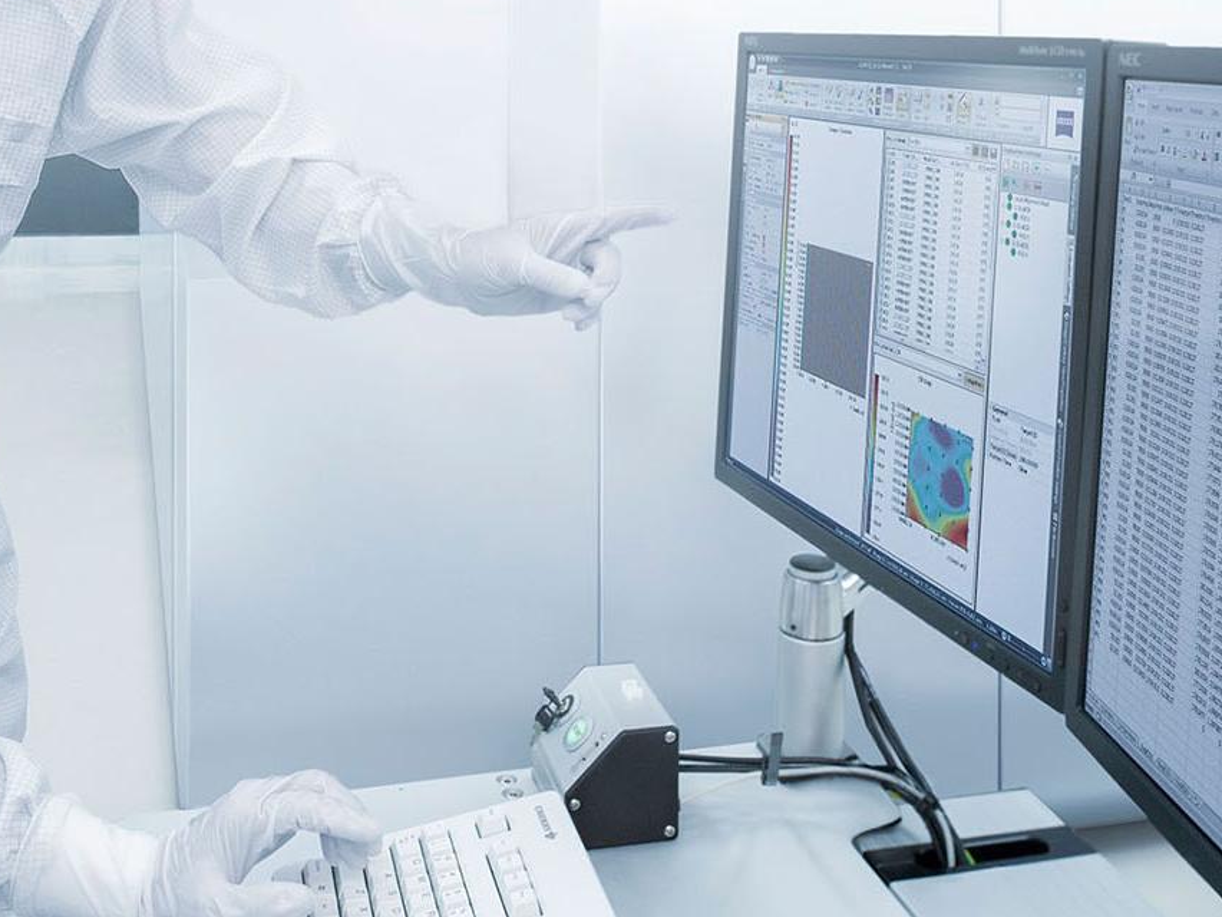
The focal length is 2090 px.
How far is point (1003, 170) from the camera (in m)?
1.229
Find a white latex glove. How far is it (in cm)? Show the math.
Pixel: (188, 861)
Endpoints: (10, 890), (377, 828)
Apparent span = √((377 − 10)² + (890 − 828)²) = 372 px
True span ≈ 21.9 cm
Distance from the camera = focal length × true span ÷ apparent span = 2090 × 21.9 ÷ 372 = 123.0 cm
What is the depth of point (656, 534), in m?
1.902
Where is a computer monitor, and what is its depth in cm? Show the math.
Pixel: (915, 319)
Endpoints: (884, 40), (958, 640)
Apparent span = √((958 − 884)² + (640 − 40)²) = 605 px
True span ≈ 38.2 cm
Distance from the camera = focal length × true span ÷ apparent span = 2090 × 38.2 ÷ 605 = 132.0 cm
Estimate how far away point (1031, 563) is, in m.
1.215
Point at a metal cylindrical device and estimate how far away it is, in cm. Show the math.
Pixel: (812, 659)
Endpoints: (812, 554), (812, 756)
Apparent span = 756 − 554 = 202 px
True span ≈ 13.9 cm
Distance from the camera = focal length × true span ÷ apparent span = 2090 × 13.9 ÷ 202 = 143.8 cm
